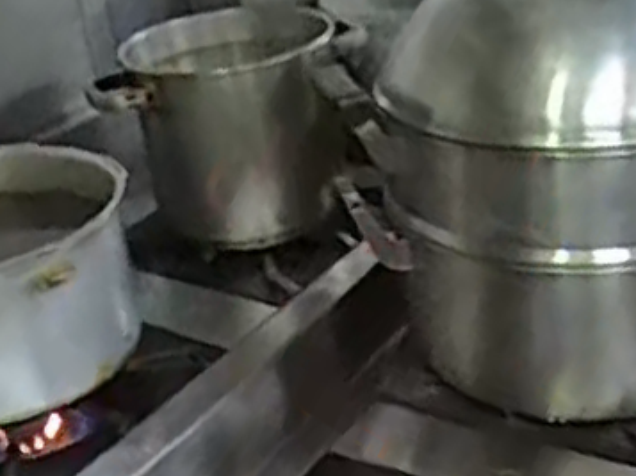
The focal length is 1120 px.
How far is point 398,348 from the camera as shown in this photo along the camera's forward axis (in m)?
1.234

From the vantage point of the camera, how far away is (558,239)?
1022 mm

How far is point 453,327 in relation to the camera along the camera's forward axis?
114.1 centimetres

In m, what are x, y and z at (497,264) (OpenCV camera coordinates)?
(0.172, 0.026, 1.065)

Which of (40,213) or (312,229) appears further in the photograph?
(312,229)

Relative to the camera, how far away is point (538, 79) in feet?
3.208

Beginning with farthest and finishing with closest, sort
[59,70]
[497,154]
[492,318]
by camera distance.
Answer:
[59,70] > [492,318] > [497,154]

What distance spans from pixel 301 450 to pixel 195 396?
0.132 metres

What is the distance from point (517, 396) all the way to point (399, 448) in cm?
13.3

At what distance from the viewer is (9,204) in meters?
1.093

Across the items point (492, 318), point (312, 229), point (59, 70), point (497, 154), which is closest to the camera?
point (497, 154)

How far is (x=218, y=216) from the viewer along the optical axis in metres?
1.352

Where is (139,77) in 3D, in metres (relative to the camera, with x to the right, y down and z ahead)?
(-0.203, -0.182, 1.271)

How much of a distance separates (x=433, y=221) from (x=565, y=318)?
0.509ft

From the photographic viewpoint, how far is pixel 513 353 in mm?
1100

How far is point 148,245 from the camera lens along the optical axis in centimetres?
144.8

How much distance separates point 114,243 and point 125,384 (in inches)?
5.72

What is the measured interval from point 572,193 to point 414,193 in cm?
16.3

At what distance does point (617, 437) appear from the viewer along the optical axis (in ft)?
3.559

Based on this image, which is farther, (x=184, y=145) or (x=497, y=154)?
(x=184, y=145)

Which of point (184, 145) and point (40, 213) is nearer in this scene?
point (40, 213)

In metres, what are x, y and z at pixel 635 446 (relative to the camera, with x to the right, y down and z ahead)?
(0.310, 0.204, 1.091)

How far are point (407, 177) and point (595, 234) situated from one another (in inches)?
7.41
